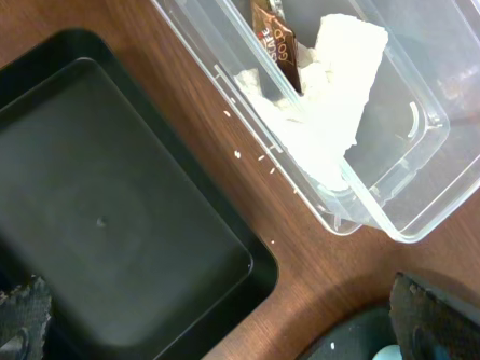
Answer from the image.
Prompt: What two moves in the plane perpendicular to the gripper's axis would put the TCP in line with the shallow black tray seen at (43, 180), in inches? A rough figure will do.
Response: 6 left, then 3 down

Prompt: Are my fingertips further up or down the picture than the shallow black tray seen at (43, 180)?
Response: down

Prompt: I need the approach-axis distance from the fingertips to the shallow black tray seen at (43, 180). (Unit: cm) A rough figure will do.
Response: 19

